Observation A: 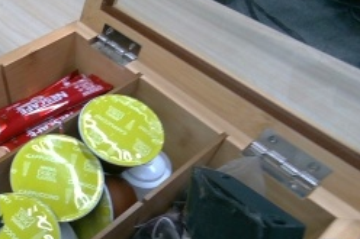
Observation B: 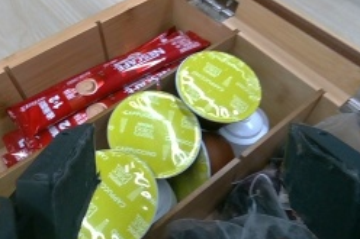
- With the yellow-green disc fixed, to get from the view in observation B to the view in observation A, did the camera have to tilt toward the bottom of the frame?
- no
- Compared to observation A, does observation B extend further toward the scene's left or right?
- left
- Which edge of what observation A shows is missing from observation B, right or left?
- right
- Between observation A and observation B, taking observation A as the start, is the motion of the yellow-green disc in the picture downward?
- no
